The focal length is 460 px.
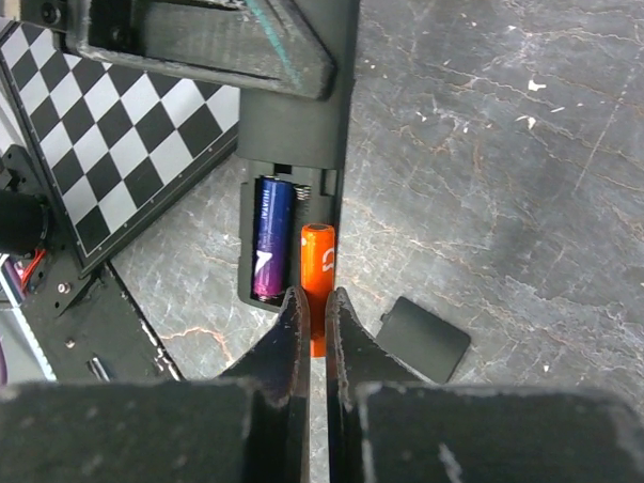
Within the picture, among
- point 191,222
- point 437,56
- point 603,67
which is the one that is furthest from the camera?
point 191,222

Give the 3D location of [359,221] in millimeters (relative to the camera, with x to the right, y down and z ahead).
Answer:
(28, -15, 345)

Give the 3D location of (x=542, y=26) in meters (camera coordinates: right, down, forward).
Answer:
(0.149, -0.145, 0.309)

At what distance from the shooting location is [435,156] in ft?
1.075

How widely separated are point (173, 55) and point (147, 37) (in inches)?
0.45

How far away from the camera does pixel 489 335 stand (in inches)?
11.83

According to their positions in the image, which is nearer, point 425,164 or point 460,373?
point 460,373

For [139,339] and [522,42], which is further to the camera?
[139,339]

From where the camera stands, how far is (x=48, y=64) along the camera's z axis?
0.475 meters

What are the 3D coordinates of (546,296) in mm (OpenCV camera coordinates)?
(142, 35, 290)

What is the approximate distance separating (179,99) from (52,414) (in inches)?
15.90

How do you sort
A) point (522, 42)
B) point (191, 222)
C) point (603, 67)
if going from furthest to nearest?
1. point (191, 222)
2. point (522, 42)
3. point (603, 67)

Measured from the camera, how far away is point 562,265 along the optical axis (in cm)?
28.8

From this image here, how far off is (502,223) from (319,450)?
0.260 meters

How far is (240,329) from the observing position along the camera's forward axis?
0.374m

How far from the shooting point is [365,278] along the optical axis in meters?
0.338

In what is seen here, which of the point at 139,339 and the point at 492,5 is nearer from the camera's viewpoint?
the point at 492,5

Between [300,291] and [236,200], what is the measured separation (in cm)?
26.5

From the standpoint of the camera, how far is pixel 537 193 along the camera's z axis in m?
0.298

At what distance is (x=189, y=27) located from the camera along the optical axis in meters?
0.149

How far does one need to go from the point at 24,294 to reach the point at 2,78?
9.38 inches

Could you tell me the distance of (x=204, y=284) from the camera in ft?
1.291

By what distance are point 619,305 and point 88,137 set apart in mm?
456
